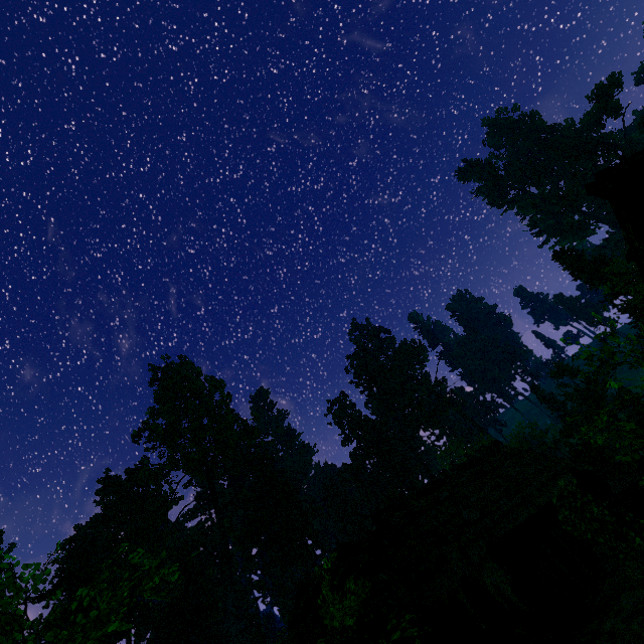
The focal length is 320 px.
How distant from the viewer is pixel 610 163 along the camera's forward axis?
65438mm

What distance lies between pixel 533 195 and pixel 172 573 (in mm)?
91599

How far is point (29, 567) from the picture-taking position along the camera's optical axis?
15969 mm

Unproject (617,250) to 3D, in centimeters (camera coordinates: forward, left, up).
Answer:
(7200, -6604, 1609)

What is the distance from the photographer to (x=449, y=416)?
74375 mm

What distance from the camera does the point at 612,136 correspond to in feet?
208

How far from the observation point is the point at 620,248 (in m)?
71.3

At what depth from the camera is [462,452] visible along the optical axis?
92.9ft

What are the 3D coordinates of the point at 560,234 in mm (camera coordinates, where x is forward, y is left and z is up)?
(73562, -54597, 19885)

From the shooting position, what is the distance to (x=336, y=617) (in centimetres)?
776

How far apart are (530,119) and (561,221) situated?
24650mm

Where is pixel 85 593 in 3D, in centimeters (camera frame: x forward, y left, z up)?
(1221, 899, -1028)

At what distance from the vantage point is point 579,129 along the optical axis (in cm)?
6731

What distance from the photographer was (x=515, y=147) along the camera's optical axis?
261 feet
